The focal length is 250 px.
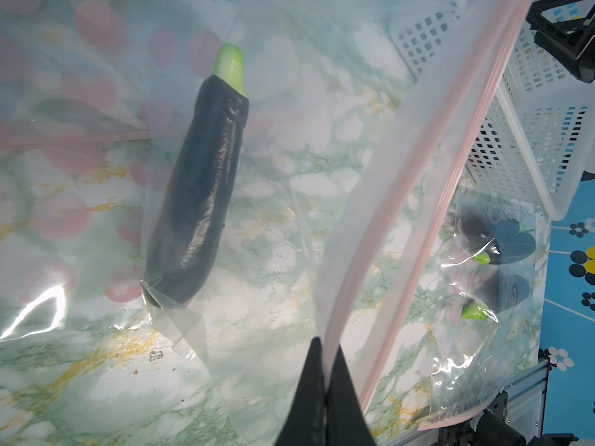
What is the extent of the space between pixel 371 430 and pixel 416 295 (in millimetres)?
173

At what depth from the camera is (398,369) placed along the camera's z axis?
13.43 inches

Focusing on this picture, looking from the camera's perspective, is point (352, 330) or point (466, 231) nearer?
point (352, 330)

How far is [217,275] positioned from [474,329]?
0.441 meters

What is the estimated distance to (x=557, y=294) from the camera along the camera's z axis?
0.566 m

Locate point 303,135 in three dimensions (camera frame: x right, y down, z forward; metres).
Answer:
(0.007, -0.084, 0.249)

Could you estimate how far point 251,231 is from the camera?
0.237 meters

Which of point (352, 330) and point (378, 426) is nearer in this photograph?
point (352, 330)

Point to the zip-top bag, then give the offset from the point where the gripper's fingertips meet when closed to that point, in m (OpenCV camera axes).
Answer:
(280, 128), offset (-0.024, -0.132, 0.141)

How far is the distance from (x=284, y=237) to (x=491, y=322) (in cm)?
45.0

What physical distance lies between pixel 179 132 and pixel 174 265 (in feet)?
0.325

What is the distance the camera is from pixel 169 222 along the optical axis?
0.171 meters

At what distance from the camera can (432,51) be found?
25.1 centimetres

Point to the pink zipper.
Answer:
(447, 193)

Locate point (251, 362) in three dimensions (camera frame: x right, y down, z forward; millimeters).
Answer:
(-42, 124, 251)

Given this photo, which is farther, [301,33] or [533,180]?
[533,180]

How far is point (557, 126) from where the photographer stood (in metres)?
0.351

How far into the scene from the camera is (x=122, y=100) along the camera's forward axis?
0.617ft

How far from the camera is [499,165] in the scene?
0.291 m
